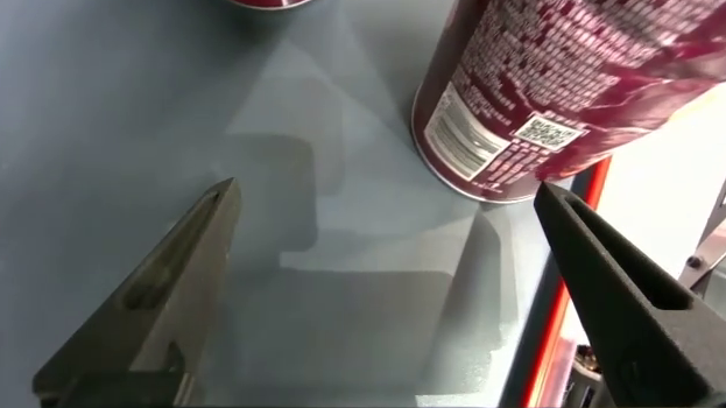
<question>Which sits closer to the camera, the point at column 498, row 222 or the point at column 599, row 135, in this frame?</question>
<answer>the point at column 599, row 135</answer>
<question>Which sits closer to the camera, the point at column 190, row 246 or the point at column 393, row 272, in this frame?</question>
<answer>the point at column 190, row 246</answer>
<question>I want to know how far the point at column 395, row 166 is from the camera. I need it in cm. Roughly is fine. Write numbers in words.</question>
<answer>fifteen centimetres</answer>
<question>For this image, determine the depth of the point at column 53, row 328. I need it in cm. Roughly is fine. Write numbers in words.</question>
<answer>thirteen centimetres</answer>
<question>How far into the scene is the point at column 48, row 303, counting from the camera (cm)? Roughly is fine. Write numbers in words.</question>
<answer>thirteen centimetres</answer>
